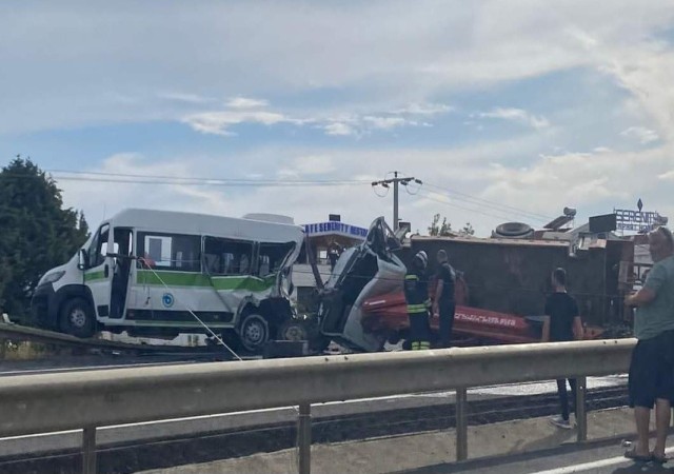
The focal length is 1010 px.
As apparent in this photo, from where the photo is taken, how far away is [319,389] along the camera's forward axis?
22.3 ft

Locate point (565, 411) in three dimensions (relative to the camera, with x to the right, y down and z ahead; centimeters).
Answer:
(195, 149, 868)

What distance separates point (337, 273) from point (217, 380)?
561 inches

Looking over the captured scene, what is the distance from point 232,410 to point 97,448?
90 centimetres

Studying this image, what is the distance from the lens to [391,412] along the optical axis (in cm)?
810

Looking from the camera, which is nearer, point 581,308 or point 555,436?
point 555,436

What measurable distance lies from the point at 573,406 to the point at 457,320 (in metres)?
10.9

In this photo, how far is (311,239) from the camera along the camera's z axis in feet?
98.4

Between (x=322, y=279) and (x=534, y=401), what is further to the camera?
(x=322, y=279)

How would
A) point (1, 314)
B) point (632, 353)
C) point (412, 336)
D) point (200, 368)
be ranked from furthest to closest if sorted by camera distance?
point (1, 314) → point (412, 336) → point (632, 353) → point (200, 368)

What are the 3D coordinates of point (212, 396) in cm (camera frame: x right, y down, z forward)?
(-77, 99, 627)

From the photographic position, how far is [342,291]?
20281 millimetres

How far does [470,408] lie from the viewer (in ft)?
26.7

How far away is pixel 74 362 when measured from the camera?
1847 cm

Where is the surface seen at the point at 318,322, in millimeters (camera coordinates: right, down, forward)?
(-374, 1742, 20578)

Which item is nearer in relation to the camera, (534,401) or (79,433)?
(79,433)

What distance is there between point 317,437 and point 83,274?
1464 cm

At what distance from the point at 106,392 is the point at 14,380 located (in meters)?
0.54

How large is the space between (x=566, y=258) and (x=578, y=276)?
445mm

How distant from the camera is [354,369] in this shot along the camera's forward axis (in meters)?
6.97

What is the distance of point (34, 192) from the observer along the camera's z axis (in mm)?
32062

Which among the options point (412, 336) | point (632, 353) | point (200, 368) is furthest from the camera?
point (412, 336)

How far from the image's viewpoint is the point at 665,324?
24.4 ft
